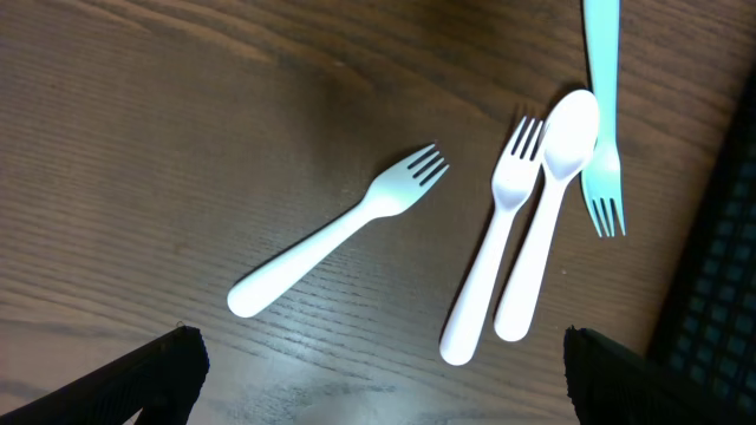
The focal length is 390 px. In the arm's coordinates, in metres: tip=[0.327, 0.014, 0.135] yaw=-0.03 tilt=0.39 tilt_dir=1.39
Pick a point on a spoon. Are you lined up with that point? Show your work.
Spoon: pixel (571, 135)
Spot straight below the gripper: (363, 250)
Offset right in the picture ≈ 0.125 m
Offset up in the picture ≈ 0.073 m
Picture right, in the arm's axes = (cos(yaw), sin(yaw)) = (cos(-0.03), sin(-0.03)) = (1.000, -0.030)
Picture up, in the arm's axes = (-sin(yaw), cos(yaw)) = (0.030, 1.000)
Move = offset right × picture right + offset up × picture up = 0.125 × (1.000, -0.030) + 0.073 × (0.030, 1.000) = (0.127, 0.069) m
New position = tip + move = (0.327, 0.014) + (0.127, 0.069) = (0.454, 0.083) m
Distance to move = √(0.127² + 0.069²) = 0.145 m
Lined up (within 0.02 m)? 0.145 ≥ 0.02, so no
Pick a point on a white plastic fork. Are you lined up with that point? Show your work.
White plastic fork: pixel (515, 172)
Spot straight below the gripper: (363, 250)
Offset right in the picture ≈ 0.094 m
Offset up in the picture ≈ 0.050 m
Picture right, in the arm's axes = (cos(yaw), sin(yaw)) = (cos(-0.03), sin(-0.03)) = (1.000, -0.030)
Picture up, in the arm's axes = (-sin(yaw), cos(yaw)) = (0.030, 1.000)
Move = offset right × picture right + offset up × picture up = 0.094 × (1.000, -0.030) + 0.050 × (0.030, 1.000) = (0.096, 0.047) m
New position = tip + move = (0.327, 0.014) + (0.096, 0.047) = (0.423, 0.061) m
Distance to move = √(0.096² + 0.047²) = 0.107 m
Lined up (within 0.02 m)? 0.107 ≥ 0.02, so no
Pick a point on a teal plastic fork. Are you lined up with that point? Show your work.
Teal plastic fork: pixel (603, 175)
Spot straight below the gripper: (363, 250)
Offset right in the picture ≈ 0.150 m
Offset up in the picture ≈ 0.050 m
Picture right, in the arm's axes = (cos(yaw), sin(yaw)) = (cos(-0.03), sin(-0.03)) = (1.000, -0.030)
Picture up, in the arm's axes = (-sin(yaw), cos(yaw)) = (0.030, 1.000)
Move = offset right × picture right + offset up × picture up = 0.150 × (1.000, -0.030) + 0.050 × (0.030, 1.000) = (0.151, 0.046) m
New position = tip + move = (0.327, 0.014) + (0.151, 0.046) = (0.478, 0.060) m
Distance to move = √(0.151² + 0.046²) = 0.158 m
Lined up (within 0.02 m)? 0.158 ≥ 0.02, so no
